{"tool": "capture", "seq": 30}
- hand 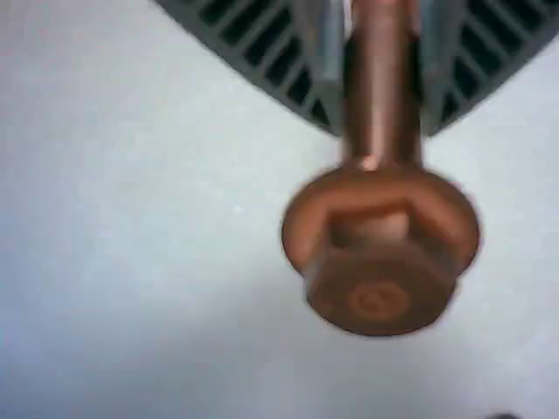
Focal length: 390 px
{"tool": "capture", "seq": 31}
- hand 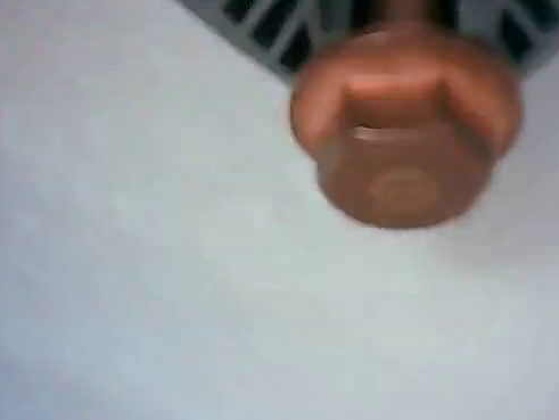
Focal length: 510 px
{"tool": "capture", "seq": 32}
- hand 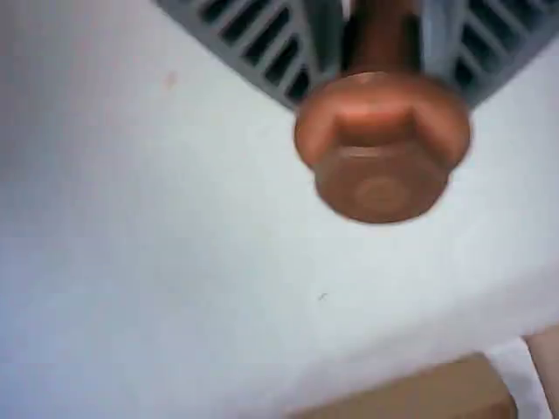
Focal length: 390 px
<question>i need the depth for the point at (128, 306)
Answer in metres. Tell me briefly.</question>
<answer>The depth is 0.362 meters.</answer>
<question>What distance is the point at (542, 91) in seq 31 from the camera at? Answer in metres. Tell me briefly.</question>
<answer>Around 0.141 meters.</answer>
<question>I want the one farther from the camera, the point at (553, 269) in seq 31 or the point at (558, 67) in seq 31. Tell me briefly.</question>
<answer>That's the point at (553, 269) in seq 31.</answer>
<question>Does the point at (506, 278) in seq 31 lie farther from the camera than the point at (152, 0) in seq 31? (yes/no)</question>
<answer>yes</answer>
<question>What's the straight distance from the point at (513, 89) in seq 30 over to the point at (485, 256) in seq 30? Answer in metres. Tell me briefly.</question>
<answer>It's about 0.067 meters.</answer>
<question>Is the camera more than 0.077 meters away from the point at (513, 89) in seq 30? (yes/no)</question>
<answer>yes</answer>
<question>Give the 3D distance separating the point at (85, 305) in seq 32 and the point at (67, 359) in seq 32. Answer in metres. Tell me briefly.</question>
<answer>Best guess: 0.047 meters.</answer>
